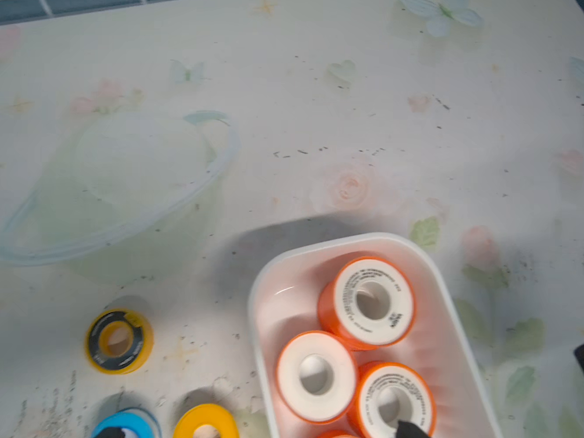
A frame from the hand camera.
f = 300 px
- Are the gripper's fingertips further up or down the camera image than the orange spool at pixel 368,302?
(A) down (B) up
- (A)
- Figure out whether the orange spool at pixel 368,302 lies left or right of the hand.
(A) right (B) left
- (A)
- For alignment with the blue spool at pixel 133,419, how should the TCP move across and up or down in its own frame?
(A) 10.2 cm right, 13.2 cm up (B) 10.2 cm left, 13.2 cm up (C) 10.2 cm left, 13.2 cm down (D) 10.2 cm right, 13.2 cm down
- (C)
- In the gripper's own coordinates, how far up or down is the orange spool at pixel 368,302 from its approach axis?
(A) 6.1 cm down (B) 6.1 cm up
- (A)
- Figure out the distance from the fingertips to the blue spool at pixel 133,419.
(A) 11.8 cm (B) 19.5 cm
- (B)
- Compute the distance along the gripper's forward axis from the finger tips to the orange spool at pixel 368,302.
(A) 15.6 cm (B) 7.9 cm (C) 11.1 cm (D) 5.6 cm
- (A)
